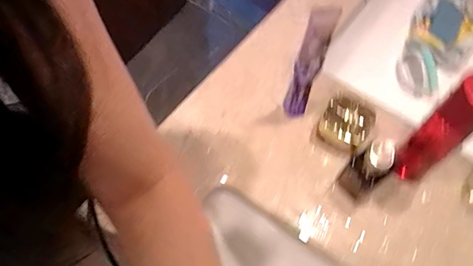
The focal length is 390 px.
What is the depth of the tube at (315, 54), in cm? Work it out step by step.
Opposite edges: (328, 5), (288, 116)
Real span ≈ 13.6 cm
Apparent span = √((328 − 288)² + (116 − 5)²) = 118 px
Distance = focal length × real span ÷ apparent span = 390 × 13.6 ÷ 118 = 44.9 cm
